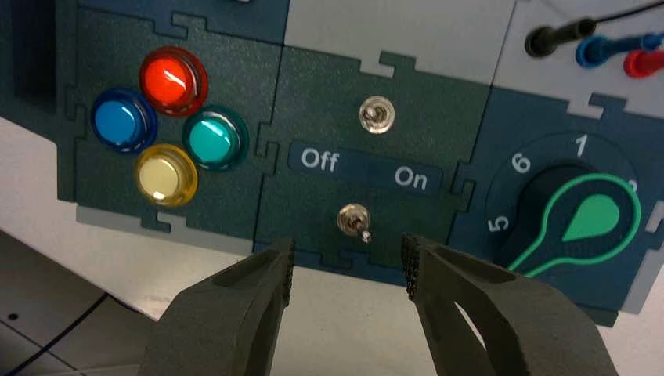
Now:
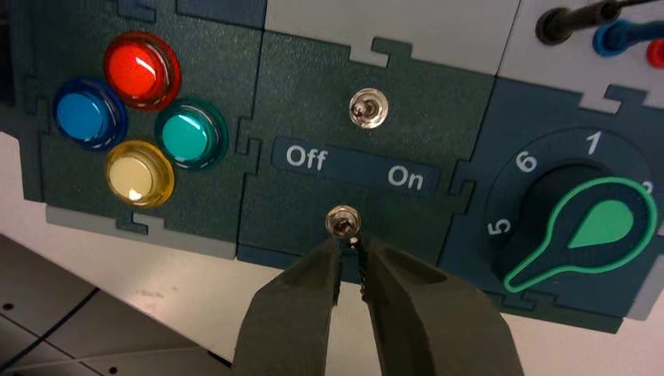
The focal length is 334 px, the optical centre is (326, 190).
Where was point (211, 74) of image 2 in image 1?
[235, 84]
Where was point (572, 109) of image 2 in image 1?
[560, 115]
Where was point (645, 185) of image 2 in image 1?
[631, 184]
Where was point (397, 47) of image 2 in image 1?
[402, 60]
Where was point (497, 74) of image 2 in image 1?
[492, 83]
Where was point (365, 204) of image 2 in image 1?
[373, 202]
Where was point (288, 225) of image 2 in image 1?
[302, 223]
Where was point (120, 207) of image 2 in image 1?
[145, 206]
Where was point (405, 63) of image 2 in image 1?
[410, 74]
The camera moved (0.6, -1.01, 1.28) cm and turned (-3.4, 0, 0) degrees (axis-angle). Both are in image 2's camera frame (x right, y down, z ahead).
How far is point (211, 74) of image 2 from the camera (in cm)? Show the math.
Match in image 1: (235, 84)
Lens distortion: small
Without the rotation = (235, 84) rotated by (3.4, 0, 0) degrees = (233, 62)
Disparity in x = 233 - 211 = 22 px
Pixels from centre = 233 - 326 = -93 px
Depth = (focal length × move right - pixels from centre × move ahead) / disparity = (334 × 0.6 - (-93) × 1.28) / 22 = (200.4 - (-119.04)) / 22 = 319.44 / 22 = 14.5 cm
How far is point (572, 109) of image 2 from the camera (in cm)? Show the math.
Match in image 1: (560, 115)
Lens distortion: small
Without the rotation = (560, 115) rotated by (3.4, 0, 0) degrees = (564, 94)
Disparity in y = 94 - 109 = -15 px
Pixels from centre = 94 - 190 = -96 px
Depth = (focal length × move down - pixels from centre × move ahead) / disparity = (334 × (-1.01) - (-96) × 1.28) / (-15) = (-337.34 - (-122.88)) / (-15) = -214.46 / (-15) = 14.3 cm
